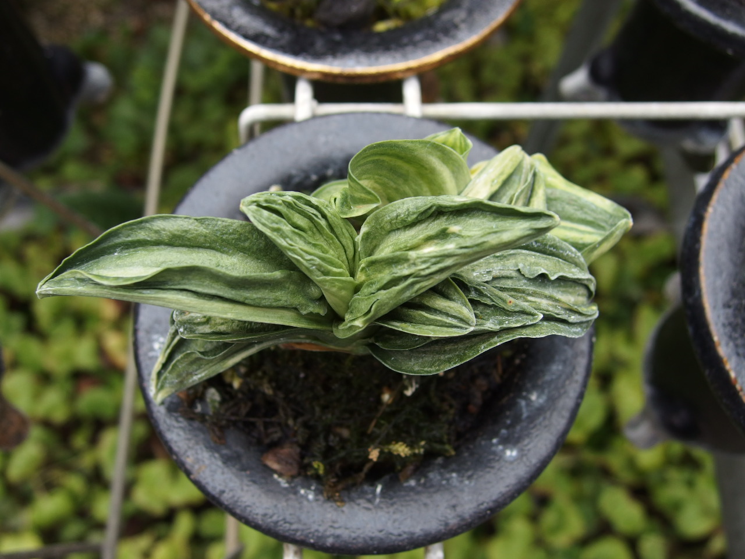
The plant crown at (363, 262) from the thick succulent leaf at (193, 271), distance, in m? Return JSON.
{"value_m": 0.036}
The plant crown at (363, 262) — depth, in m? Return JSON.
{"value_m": 0.172}
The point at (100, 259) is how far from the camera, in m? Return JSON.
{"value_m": 0.164}
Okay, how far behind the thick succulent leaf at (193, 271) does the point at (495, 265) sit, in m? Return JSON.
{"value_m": 0.029}
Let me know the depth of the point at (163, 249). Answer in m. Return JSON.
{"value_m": 0.169}
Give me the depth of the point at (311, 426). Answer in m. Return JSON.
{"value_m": 0.211}
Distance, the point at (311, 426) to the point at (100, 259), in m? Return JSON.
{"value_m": 0.075}
